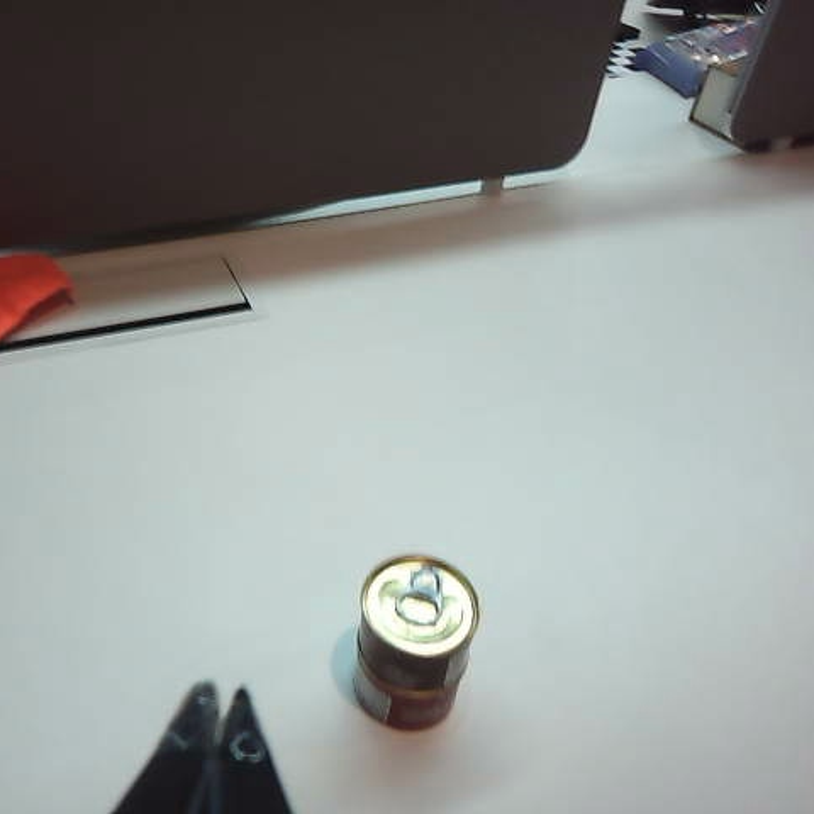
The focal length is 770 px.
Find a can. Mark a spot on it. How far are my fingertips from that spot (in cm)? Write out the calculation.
Where the fingertips would meet: at (222, 717), depth ≈ 9.5 cm
Can: at (416, 602), depth ≈ 35.8 cm
Forward = object depth − fingertip depth = 35.8 − 9.5 = 26.3 cm
Right of the fingertips ≈ 6.4 cm
Down from the fingertips ≈ 5.2 cm
Distance = √(forward² + right² + down²) = √(26.3² + 6.4² + 5.2²) = 27.6 cm
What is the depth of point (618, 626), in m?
0.431
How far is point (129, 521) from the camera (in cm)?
48.1
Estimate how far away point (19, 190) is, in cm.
65.7
